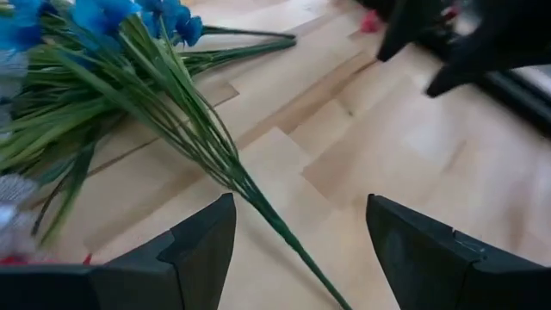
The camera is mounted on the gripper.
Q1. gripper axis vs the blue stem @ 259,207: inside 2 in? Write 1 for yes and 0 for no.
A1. 1

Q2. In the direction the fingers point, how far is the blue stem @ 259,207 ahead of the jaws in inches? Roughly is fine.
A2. 2 in along the approach axis.

